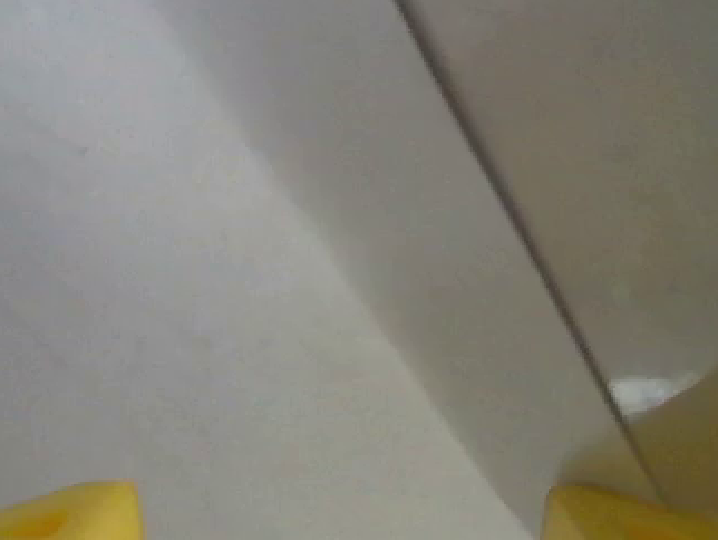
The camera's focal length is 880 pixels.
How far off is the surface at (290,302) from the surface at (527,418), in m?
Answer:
about 0.03 m
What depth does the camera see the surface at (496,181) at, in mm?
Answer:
about 75 mm
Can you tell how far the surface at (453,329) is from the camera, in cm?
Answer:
about 9 cm
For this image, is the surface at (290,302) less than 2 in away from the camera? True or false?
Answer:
false
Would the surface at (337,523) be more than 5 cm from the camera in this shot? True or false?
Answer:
true
